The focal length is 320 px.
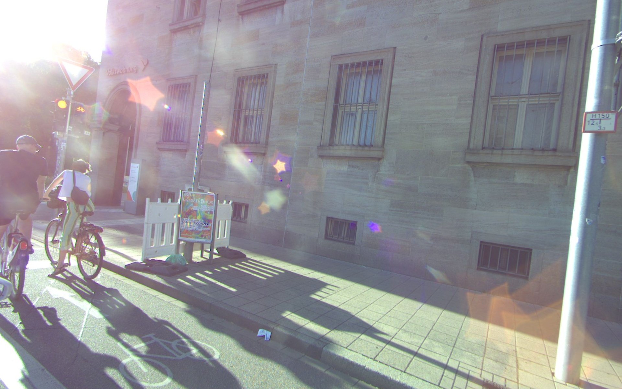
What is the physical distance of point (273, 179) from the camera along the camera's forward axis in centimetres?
868

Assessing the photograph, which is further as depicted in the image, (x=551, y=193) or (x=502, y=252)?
(x=502, y=252)

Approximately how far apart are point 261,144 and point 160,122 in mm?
4912

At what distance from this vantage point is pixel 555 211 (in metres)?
5.51

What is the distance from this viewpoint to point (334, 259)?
752 cm

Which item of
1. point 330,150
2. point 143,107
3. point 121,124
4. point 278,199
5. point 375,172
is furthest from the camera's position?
point 121,124

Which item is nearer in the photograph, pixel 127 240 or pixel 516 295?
pixel 516 295

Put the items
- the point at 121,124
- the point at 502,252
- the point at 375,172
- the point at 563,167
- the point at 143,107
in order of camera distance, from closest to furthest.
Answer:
1. the point at 563,167
2. the point at 502,252
3. the point at 375,172
4. the point at 143,107
5. the point at 121,124

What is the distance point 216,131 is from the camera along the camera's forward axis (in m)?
9.96

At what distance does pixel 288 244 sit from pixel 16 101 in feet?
127

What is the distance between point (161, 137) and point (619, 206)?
12.2 m

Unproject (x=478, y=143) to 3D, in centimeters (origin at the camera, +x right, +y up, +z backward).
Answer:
(319, 111, -614)

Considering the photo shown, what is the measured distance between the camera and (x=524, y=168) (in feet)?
18.9

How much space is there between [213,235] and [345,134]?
161 inches

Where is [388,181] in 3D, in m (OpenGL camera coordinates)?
(1.67, 0.47, -7.04)

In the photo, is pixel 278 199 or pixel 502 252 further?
pixel 278 199

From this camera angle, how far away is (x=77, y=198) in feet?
15.3

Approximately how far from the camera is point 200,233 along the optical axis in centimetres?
579

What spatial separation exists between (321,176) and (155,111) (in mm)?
7573

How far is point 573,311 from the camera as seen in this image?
5262 millimetres

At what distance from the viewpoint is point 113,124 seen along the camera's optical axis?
45.6 ft

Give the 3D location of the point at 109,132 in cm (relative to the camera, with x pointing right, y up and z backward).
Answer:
(-873, 294, -1378)

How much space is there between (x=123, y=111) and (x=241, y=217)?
8801 millimetres
